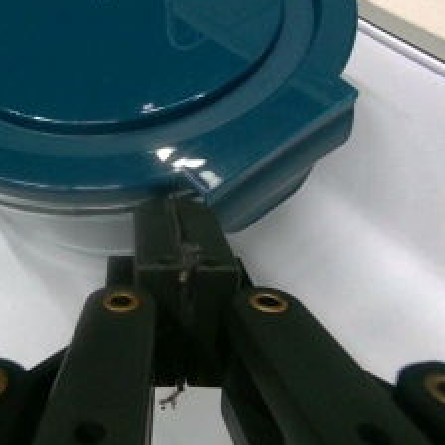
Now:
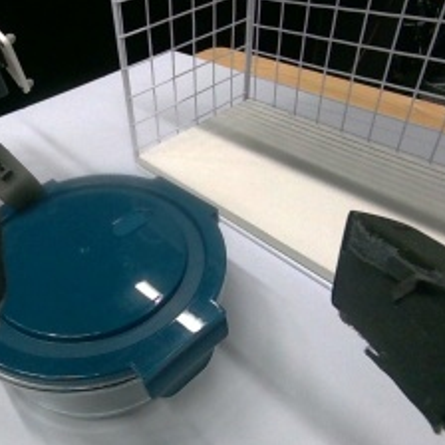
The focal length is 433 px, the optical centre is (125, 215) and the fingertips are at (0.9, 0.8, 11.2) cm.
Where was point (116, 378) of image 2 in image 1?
[157, 193]
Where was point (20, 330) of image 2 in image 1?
out of view
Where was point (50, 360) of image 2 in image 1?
[41, 160]
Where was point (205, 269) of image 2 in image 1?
[317, 28]
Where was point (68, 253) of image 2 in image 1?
out of view
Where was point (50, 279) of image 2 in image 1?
[43, 38]
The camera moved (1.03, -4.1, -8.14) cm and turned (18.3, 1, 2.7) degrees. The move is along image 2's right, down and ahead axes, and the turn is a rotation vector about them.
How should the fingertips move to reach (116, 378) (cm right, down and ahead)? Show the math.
Same point in image 1: (157, 193)
Lens distortion: small
Without the rotation = (157, 193) rotated by (-18.3, -1, -2.7) degrees = (153, 333)
Disparity in y = 333 - 378 = -45 px
Pixels from centre = 333 - 215 = 118 px
Depth = (focal length * move down - pixels from centre * move ahead) / disparity = (433 * (-4.1) - 118 * (-8.14)) / (-45) = (-1775.3 - (-960.52)) / (-45) = -814.78 / (-45) = 18.1 cm
Right of the camera = (x - centre x) * depth / focal length = (116 - 125) * 18.1 / 433 = -0.4 cm
Down from the camera = (y - centre y) * depth / focal length = (378 - 215) * 18.1 / 433 = 6.8 cm
From the fingertips = (right, down, depth) - fingertips = (-0.4, 6.8, 18.1) - (0.9, 0.8, 11.2) = (-1.3, 6.0, 6.9) cm
Between the fingers? no
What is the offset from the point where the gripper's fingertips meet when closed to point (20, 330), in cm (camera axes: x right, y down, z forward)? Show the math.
Same point in image 1: out of view, so can't triangulate
Depth by eye ~ 20.0 cm
Right of the camera = (x - centre x) * depth / focal length = (20 - 125) * 20.0 / 433 = -4.8 cm
Down from the camera = (y - centre y) * depth / focal length = (330 - 215) * 20.0 / 433 = 5.3 cm
From the fingertips = (right, down, depth) - fingertips = (-4.8, 5.3, 20.0) - (0.9, 0.8, 11.2) = (-5.7, 4.5, 8.8) cm
Between the fingers? no
